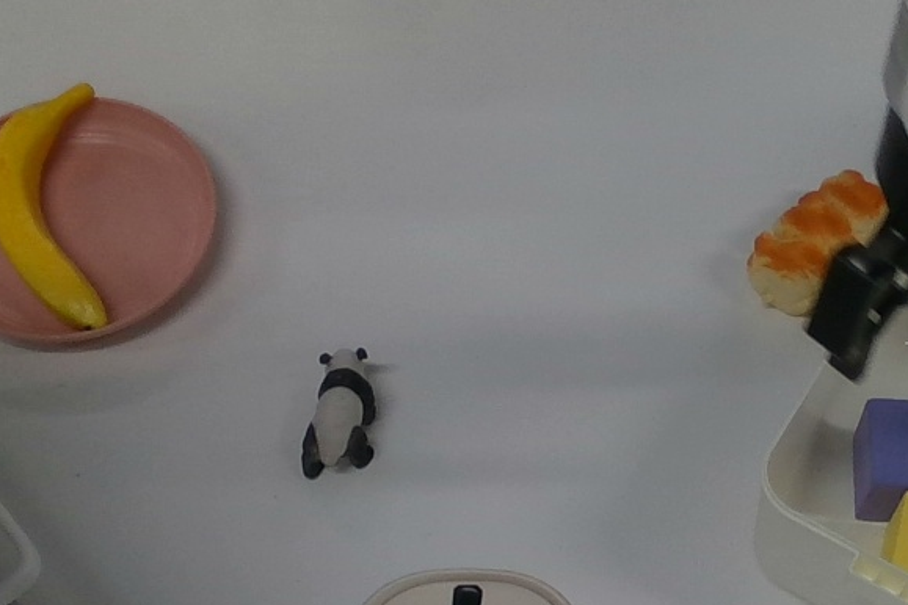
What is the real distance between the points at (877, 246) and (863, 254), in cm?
1.0
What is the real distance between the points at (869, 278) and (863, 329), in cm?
3.7
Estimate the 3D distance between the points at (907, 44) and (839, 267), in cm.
11.2
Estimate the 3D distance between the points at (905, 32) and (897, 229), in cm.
10.4
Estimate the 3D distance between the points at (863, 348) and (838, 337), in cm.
3.4
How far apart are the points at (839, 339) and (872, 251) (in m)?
0.05
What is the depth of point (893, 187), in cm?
64.0
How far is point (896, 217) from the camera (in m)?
0.65
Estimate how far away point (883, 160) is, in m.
0.64
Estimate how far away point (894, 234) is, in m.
0.66
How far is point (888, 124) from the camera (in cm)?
63.1
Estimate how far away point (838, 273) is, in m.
0.65
